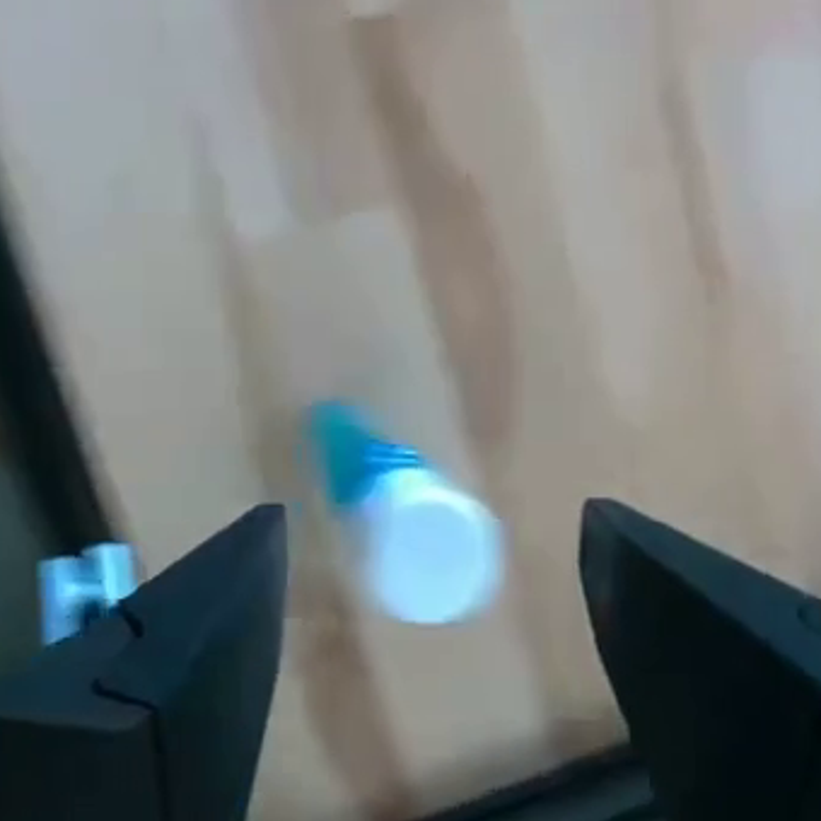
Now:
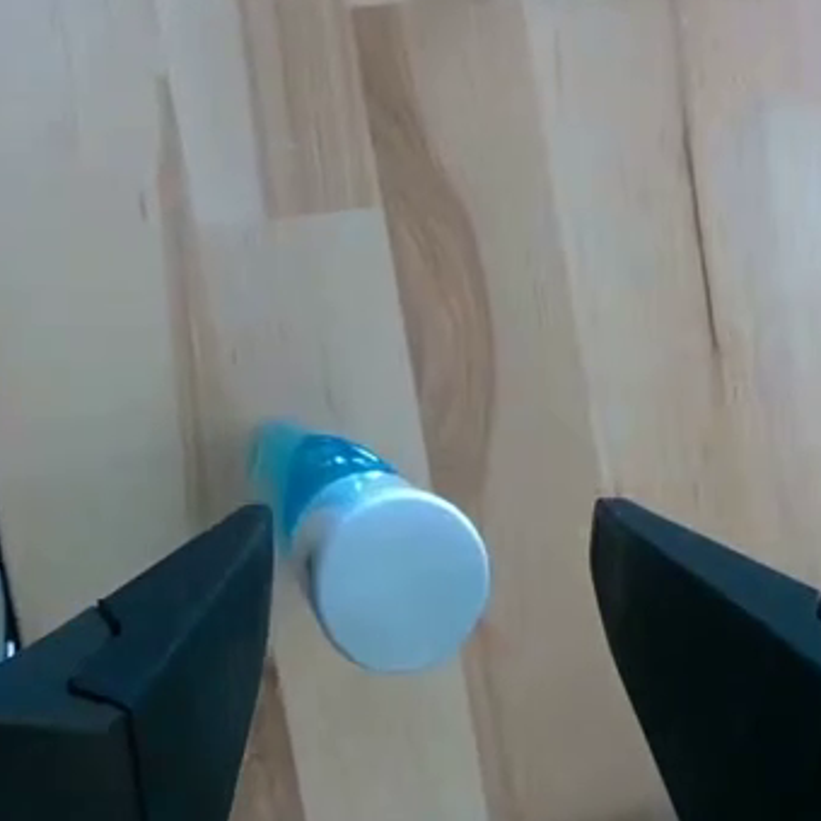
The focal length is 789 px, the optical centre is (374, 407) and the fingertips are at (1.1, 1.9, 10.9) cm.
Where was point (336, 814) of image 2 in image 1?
[413, 720]
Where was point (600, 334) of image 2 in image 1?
[605, 290]
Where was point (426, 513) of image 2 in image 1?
[441, 515]
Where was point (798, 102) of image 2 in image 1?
[781, 32]
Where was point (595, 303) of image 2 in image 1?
[598, 262]
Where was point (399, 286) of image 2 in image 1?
[419, 274]
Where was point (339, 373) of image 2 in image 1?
[375, 353]
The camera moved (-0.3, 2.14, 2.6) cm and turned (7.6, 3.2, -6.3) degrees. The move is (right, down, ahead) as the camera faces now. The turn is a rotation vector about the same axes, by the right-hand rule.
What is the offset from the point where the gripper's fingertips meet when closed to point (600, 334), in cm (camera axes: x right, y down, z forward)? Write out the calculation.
Same point in image 1: (605, 290)
Lens distortion: small
With the camera's turn undone = (605, 290) rotated by (-7.6, -3.2, 6.3) degrees = (562, 419)
Shift in y = 419 - 334 = 85 px
Pixels from centre = 419 - 407 = 12 px
Depth = (focal length * move down - pixels from centre * move ahead) / shift = (789 * 2.14 - 12 * 2.6) / 85 = (1688.46 - 31.2) / 85 = 1657.26 / 85 = 19.5 cm
Right of the camera = (x - centre x) * depth / focal length = (600 - 374) * 19.5 / 789 = 5.6 cm
Down from the camera = (y - centre y) * depth / focal length = (334 - 407) * 19.5 / 789 = -1.8 cm
Offset = (right, down, depth) - fingertips = (5.6, -1.8, 19.5) - (1.1, 1.9, 10.9) = (4.5, -3.7, 8.6) cm
Is that point where the fingertips would close? no
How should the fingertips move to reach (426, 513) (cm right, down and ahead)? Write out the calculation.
Same point in image 1: (441, 515)
Lens distortion: small
With the camera's turn undone = (441, 515) rotated by (-7.6, -3.2, 6.3) degrees = (380, 628)
Shift in y = 628 - 513 = 115 px
Pixels from centre = 628 - 407 = 221 px
Depth = (focal length * move down - pixels from centre * move ahead) / shift = (789 * 2.14 - 221 * 2.6) / 115 = (1688.46 - 574.6) / 115 = 1113.86 / 115 = 9.7 cm
Right of the camera = (x - centre x) * depth / focal length = (426 - 374) * 9.7 / 789 = 0.6 cm
Down from the camera = (y - centre y) * depth / focal length = (513 - 407) * 9.7 / 789 = 1.3 cm
Offset = (right, down, depth) - fingertips = (0.6, 1.3, 9.7) - (1.1, 1.9, 10.9) = (-0.5, -0.6, -1.2) cm
Is that point where the fingertips would close? yes
